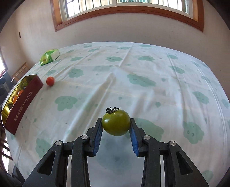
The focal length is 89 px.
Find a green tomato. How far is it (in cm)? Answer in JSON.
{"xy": [116, 122], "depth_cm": 9.9}
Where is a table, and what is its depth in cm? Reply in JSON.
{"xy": [143, 65], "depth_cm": 26.0}
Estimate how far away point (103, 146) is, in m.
0.12
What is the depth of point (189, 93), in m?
0.17
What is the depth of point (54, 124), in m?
0.15
